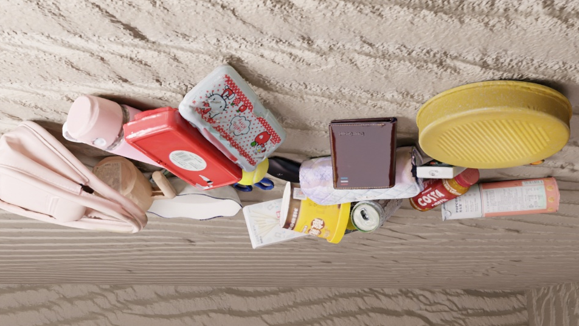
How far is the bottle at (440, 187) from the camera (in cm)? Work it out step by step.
Edges: (411, 203), (479, 172)
Real size across the view ≈ 13.8 cm
Size in pixels = √((479 − 411)² + (203 − 172)²) = 75 px
Focal length ≈ 560 px
Distance = focal length × real size / size in pixels = 560 × 13.8 / 75 = 103.0 cm
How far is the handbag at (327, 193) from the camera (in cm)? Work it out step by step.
Edges: (300, 186), (412, 172)
Real size across the view ≈ 19.0 cm
Size in pixels = √((412 − 300)² + (186 − 172)²) = 113 px
Distance = focal length × real size / size in pixels = 560 × 19.0 / 113 = 94.2 cm
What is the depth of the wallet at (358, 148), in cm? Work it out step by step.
Edges: (362, 118), (362, 189)
Real size across the view ≈ 10.4 cm
Size in pixels = 189 − 118 = 71 px
Distance = focal length × real size / size in pixels = 560 × 10.4 / 71 = 82.0 cm
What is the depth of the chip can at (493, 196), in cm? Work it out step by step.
Edges: (442, 204), (559, 195)
Real size across the view ≈ 23.0 cm
Size in pixels = √((559 − 442)² + (204 − 195)²) = 117 px
Distance = focal length × real size / size in pixels = 560 × 23.0 / 117 = 110.1 cm
